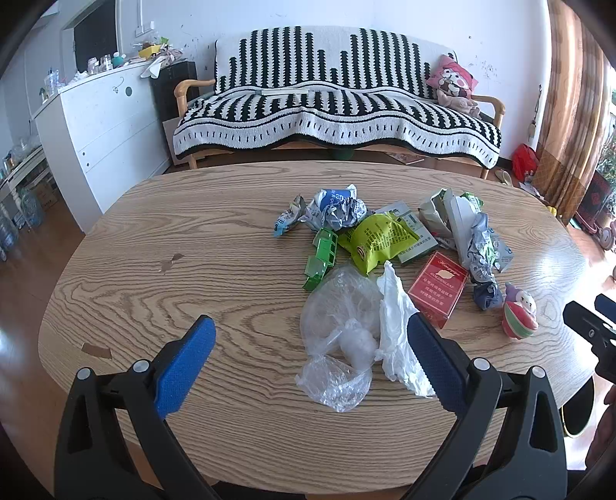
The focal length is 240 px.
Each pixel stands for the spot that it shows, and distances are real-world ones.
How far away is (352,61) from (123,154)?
144.6 centimetres

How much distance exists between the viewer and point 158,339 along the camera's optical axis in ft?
0.692

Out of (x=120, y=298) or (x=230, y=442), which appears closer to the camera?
(x=230, y=442)

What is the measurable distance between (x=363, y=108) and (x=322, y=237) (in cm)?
83.5

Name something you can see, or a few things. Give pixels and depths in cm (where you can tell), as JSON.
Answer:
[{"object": "yellow-green packet", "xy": [380, 238], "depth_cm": 25.7}, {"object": "oval wooden table", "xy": [193, 246], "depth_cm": 31.2}, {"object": "black-and-white striped cover", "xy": [338, 104], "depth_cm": 85.0}, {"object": "clear plastic bag", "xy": [338, 327]}, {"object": "red cigarette box", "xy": [439, 288], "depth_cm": 22.8}, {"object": "white cabinet", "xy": [99, 127]}]

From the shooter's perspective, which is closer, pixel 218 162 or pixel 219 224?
pixel 219 224

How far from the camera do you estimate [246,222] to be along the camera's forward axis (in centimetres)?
34.5

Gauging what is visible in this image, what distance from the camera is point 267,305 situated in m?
0.247

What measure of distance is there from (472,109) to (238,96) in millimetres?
1314

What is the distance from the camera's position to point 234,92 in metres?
1.128

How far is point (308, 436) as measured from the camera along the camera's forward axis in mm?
153

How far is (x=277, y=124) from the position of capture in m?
0.872

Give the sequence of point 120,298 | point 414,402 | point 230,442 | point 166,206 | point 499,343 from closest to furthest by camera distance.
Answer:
point 230,442 < point 414,402 < point 499,343 < point 120,298 < point 166,206

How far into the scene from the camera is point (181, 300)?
248mm

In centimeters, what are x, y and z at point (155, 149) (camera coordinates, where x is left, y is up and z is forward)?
(105.5, 68.4, 127.1)

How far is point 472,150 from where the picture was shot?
0.872 meters

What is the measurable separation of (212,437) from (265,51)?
5.371 ft

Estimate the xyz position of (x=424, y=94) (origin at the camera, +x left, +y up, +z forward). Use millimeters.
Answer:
(-717, 968, 1112)
